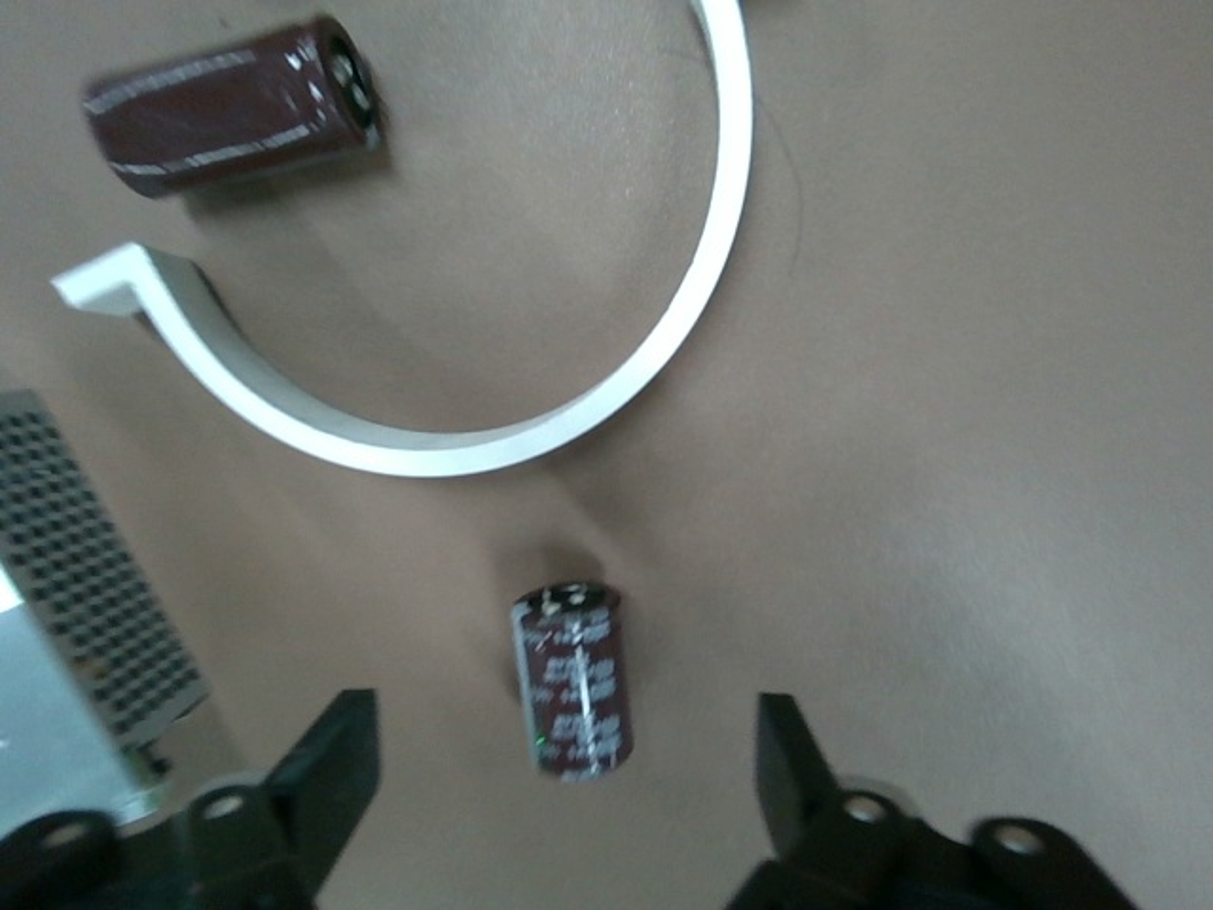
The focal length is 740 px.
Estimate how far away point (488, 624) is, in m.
0.219
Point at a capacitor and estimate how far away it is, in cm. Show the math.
Pixel: (573, 679)
Opposite edges: (563, 585), (583, 777)
Span in pixels = sqrt((583 - 563)**2 + (777 - 585)**2) = 193 px
Real span ~ 5.2 cm
Depth = focal length * real span / span in pixels = 740 * 5.2 / 193 = 19.9 cm
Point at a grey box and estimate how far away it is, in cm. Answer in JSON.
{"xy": [84, 569], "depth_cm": 21.0}
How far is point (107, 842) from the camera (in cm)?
10.1
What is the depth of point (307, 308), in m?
0.203
